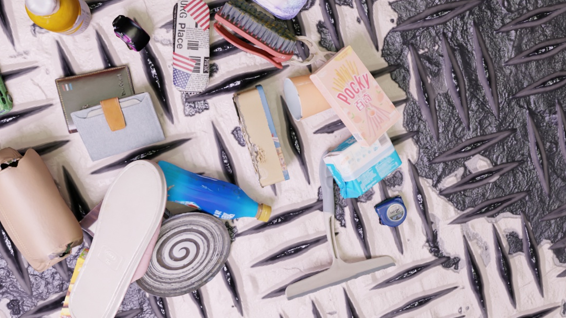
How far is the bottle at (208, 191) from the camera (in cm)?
84.3
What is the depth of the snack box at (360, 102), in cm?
81.7
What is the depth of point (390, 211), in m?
0.911
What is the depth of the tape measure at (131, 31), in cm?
79.6
